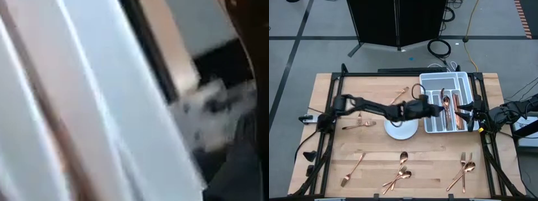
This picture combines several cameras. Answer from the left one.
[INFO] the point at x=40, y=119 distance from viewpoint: 267 mm
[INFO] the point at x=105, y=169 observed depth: 320 mm
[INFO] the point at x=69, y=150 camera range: 314 mm
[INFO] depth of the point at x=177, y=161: 362 mm
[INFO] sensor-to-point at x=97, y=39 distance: 357 mm
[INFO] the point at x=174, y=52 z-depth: 526 mm
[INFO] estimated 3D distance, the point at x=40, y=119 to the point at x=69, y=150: 54 mm
